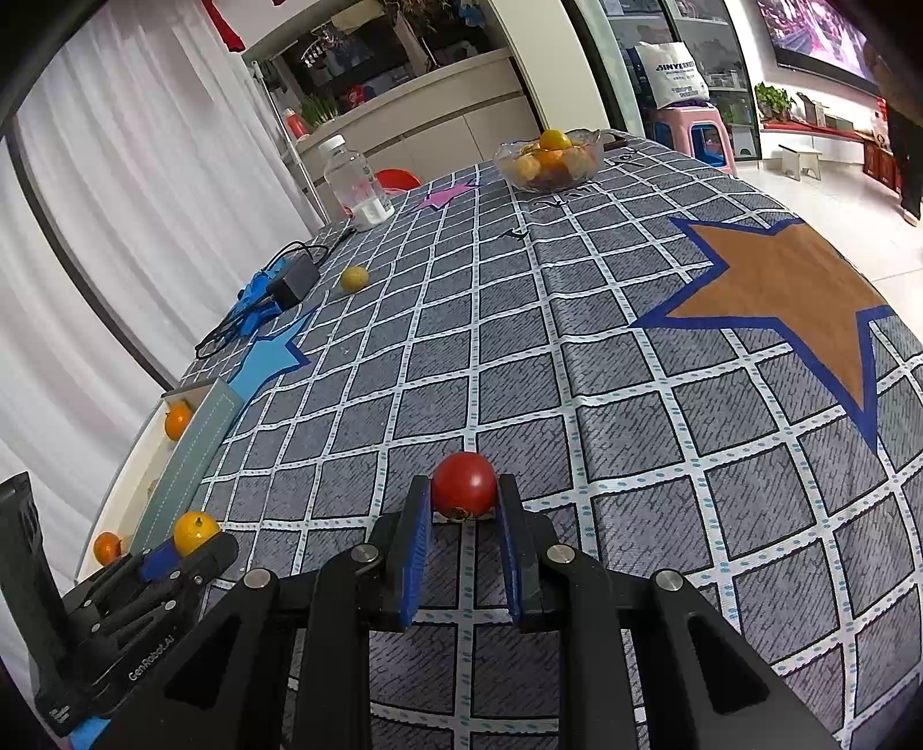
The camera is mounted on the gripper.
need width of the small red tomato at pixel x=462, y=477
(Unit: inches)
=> 0.8 in
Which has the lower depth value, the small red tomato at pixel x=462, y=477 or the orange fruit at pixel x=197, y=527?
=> the small red tomato
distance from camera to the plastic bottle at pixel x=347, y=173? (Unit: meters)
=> 0.427 m
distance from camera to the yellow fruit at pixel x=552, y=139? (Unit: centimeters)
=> 30.6 cm
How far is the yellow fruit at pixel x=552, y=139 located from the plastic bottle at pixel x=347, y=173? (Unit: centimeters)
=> 29.7 cm
